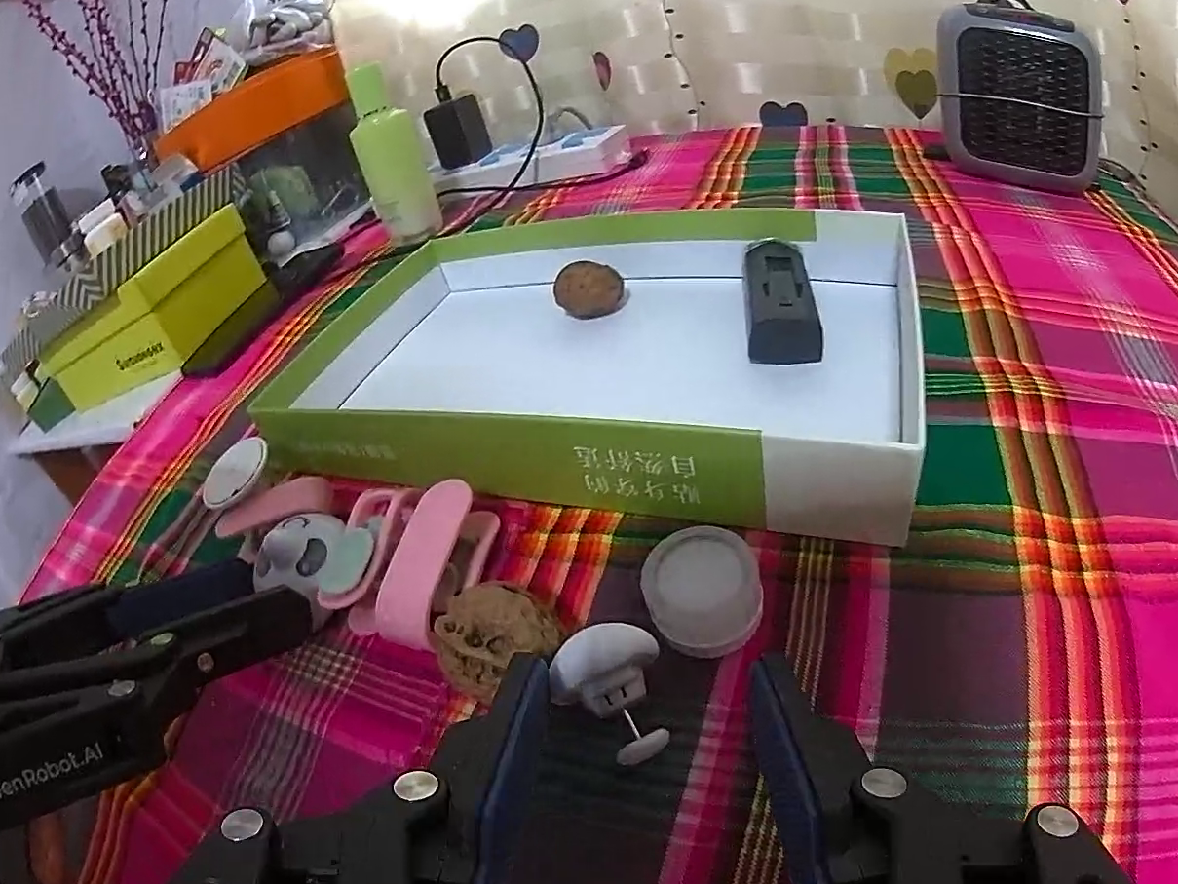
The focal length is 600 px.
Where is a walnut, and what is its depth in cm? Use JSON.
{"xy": [589, 289], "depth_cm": 23.6}
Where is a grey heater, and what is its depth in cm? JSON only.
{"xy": [1017, 69], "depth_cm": 24.3}
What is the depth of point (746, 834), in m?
0.110
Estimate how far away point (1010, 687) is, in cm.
11.5
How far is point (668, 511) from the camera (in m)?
0.164
